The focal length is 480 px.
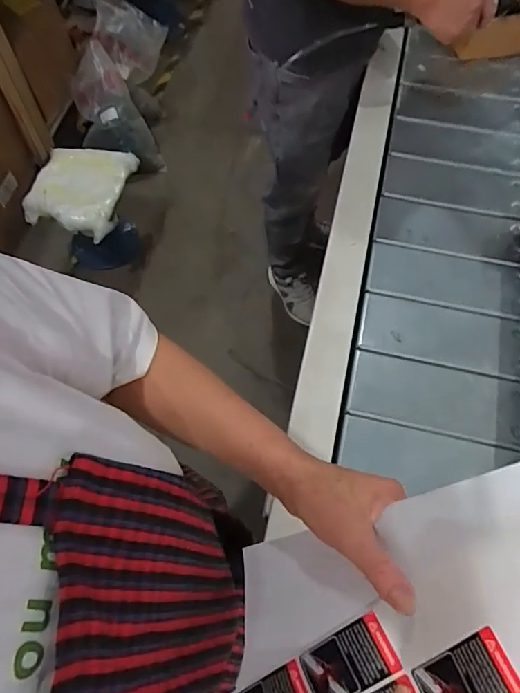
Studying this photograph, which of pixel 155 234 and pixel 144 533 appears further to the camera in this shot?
pixel 155 234

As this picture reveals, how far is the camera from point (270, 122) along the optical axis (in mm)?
1026

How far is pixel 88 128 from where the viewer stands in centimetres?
185.8

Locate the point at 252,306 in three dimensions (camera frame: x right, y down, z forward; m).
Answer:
(-0.029, -0.145, 1.721)

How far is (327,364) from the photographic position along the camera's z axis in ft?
2.29

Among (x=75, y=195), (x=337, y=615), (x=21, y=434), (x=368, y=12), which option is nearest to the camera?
(x=21, y=434)

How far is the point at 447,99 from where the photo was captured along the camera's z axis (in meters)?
0.95

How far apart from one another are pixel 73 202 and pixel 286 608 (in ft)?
4.46

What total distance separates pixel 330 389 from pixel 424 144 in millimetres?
510

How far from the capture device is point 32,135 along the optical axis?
162.1 cm

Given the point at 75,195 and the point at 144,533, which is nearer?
the point at 144,533

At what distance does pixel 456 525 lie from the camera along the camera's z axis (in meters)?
0.29

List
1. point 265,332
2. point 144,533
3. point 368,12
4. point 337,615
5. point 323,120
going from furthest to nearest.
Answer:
point 265,332
point 323,120
point 368,12
point 337,615
point 144,533

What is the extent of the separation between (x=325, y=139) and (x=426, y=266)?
425mm

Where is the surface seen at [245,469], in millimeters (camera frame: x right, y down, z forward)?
(-11, 90, 353)

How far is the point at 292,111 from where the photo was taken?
0.98m

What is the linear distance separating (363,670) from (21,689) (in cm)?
20.5

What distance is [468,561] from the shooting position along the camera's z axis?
0.28m

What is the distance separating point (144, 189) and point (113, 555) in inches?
69.03

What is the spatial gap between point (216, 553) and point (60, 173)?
1.41 metres

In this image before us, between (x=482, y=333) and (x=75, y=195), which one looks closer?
(x=482, y=333)

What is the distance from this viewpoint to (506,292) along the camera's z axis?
77.3cm

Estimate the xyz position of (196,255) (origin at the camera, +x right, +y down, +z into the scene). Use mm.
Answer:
(-230, -326, 1721)
